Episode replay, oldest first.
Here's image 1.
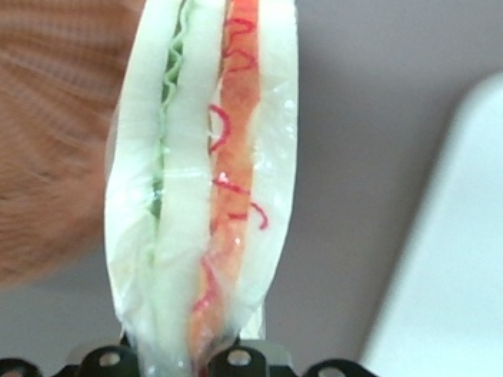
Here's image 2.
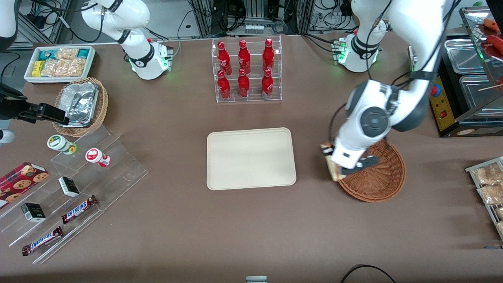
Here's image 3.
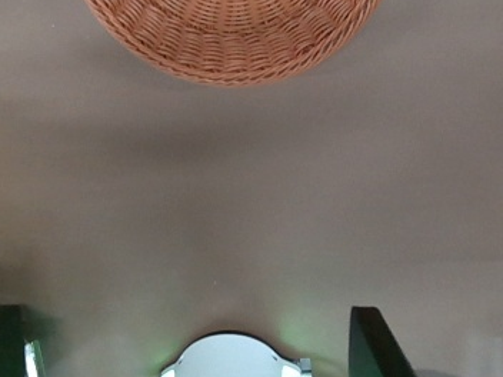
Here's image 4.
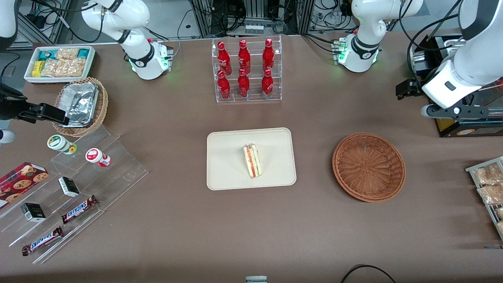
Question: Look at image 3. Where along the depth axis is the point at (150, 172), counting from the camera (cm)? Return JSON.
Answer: {"result_cm": 62.6}

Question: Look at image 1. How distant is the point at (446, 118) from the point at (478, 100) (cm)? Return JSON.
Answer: {"result_cm": 1.9}

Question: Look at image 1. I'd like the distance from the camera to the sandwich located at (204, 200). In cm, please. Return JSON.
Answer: {"result_cm": 13.2}

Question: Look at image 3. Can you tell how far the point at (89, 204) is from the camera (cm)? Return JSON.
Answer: {"result_cm": 64.9}

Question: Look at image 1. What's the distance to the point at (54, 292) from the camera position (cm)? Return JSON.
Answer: {"result_cm": 36.5}

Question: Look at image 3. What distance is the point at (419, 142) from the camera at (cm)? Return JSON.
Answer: {"result_cm": 60.2}

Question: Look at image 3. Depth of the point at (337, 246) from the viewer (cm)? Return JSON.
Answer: {"result_cm": 67.0}

